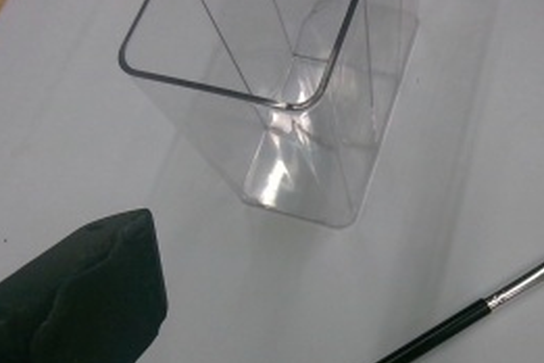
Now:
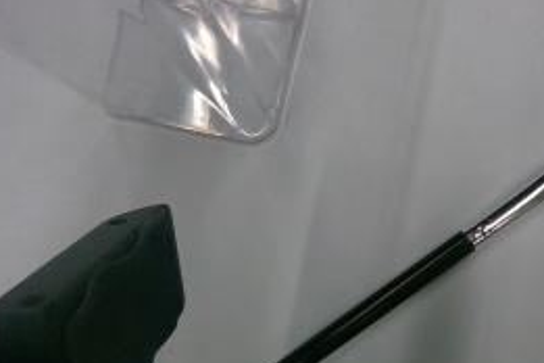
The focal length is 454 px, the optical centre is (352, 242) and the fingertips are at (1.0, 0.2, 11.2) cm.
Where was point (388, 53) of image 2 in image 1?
[436, 173]
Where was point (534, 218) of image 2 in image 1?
[536, 292]
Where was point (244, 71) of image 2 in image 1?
[342, 178]
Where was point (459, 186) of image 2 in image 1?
[481, 266]
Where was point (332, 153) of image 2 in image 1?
[393, 238]
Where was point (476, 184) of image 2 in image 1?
[494, 266]
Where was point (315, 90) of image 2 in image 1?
[385, 195]
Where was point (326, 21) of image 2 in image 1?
[395, 151]
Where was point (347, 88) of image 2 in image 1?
[406, 195]
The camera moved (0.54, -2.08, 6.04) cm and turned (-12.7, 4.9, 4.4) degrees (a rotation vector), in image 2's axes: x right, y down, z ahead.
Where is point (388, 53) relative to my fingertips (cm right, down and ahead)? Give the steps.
Match in image 1: (436, 173)
Lens distortion: small
With the camera's turn undone = (436, 173) rotated by (12.7, -4.9, -4.4) degrees = (390, 61)
Parallax in y = 61 - 53 = 8 px, too small to triangulate
Depth: about 14.9 cm
Right of the camera = (x - centre x) * depth / focal length = (388 - 352) * 14.9 / 454 = 1.2 cm
Down from the camera = (y - centre y) * depth / focal length = (53 - 242) * 14.9 / 454 = -6.2 cm
Offset = (right, down, depth) - fingertips = (1.2, -6.2, 14.9) - (1.0, 0.2, 11.2) = (0.2, -6.4, 3.7) cm
Between the fingers? no
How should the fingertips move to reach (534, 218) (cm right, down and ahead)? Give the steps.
Match in image 1: (536, 292)
Lens distortion: small
With the camera's turn undone = (536, 292) rotated by (12.7, -4.9, -4.4) degrees = (492, 179)
Parallax in x = 492 - 534 = -42 px
Pixels from centre = 492 - 352 = 140 px
Depth = (focal length * move right - pixels from centre * move ahead) / parallax = (454 * 0.54 - 140 * 6.04) / (-42) = (245.16 - 845.6) / (-42) = -600.44 / (-42) = 14.3 cm
Right of the camera = (x - centre x) * depth / focal length = (534 - 352) * 14.3 / 454 = 5.7 cm
Down from the camera = (y - centre y) * depth / focal length = (218 - 242) * 14.3 / 454 = -0.8 cm
Offset = (right, down, depth) - fingertips = (5.7, -0.8, 14.3) - (1.0, 0.2, 11.2) = (4.7, -1.0, 3.1) cm
Between the fingers? no
